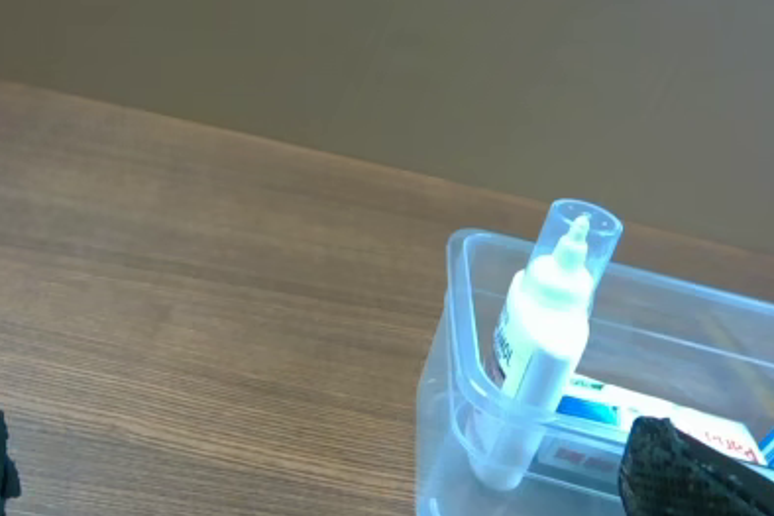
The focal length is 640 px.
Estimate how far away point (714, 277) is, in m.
0.563
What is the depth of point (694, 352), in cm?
33.7
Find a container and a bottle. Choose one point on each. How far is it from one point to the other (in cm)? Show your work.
Container: pixel (747, 360), depth ~ 33.4 cm
Bottle: pixel (543, 326), depth ~ 25.5 cm
Gap across the image ~ 14.0 cm
Depth gap = 33.4 - 25.5 = 7.9 cm
Total distance = sqrt(gap across the image**2 + depth gap**2) = sqrt(14.0**2 + 7.9**2) = 16.1 cm
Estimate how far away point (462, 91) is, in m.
0.576
